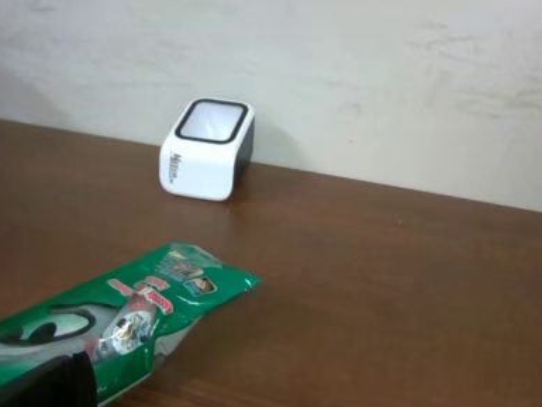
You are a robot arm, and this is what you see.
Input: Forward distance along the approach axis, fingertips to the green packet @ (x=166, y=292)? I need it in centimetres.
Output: Estimated 19.8 cm.
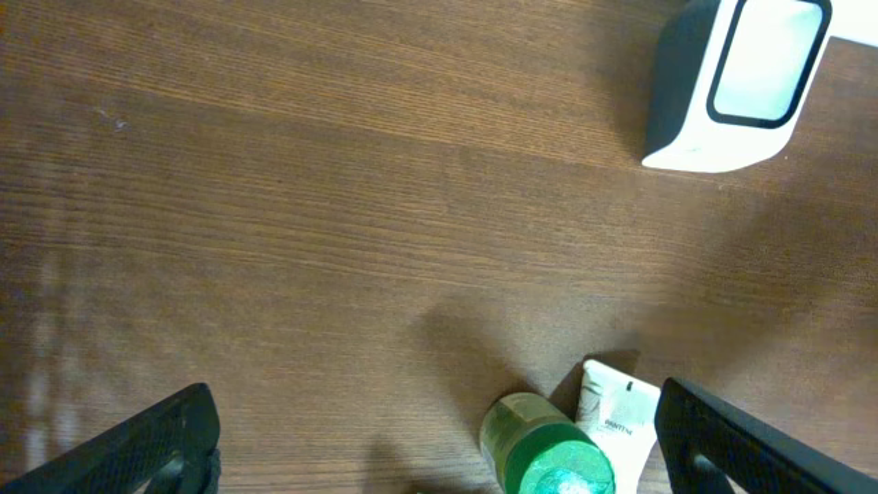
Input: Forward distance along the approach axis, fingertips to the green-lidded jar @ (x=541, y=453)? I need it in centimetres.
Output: Estimated 11.8 cm.
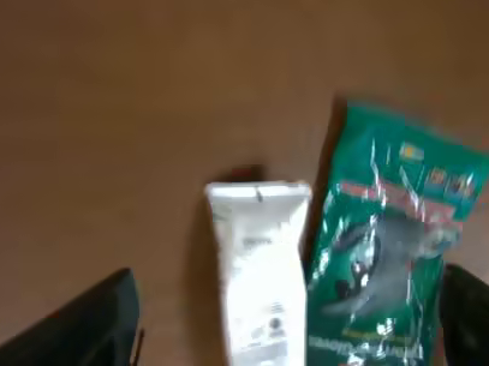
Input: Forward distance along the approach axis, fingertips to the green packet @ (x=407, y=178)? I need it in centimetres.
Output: Estimated 20.9 cm.
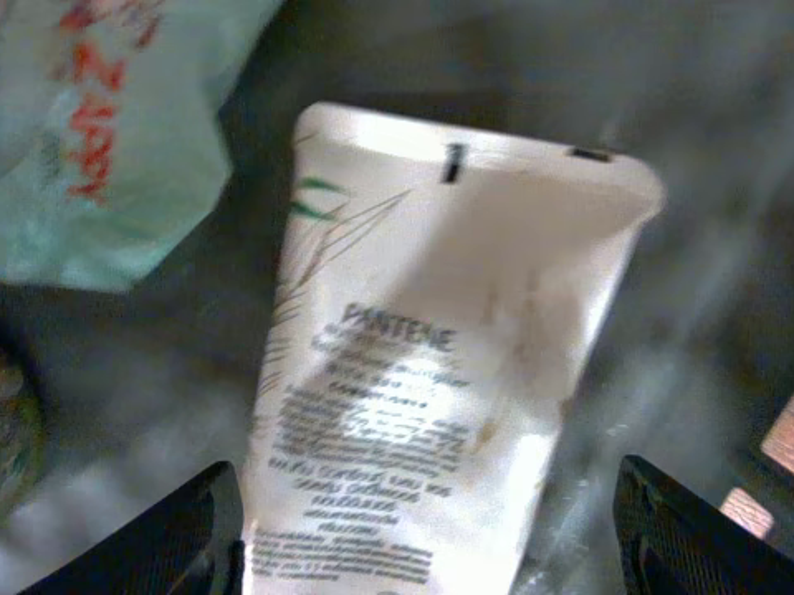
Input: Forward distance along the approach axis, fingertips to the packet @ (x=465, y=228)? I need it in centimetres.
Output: Estimated 3.6 cm.
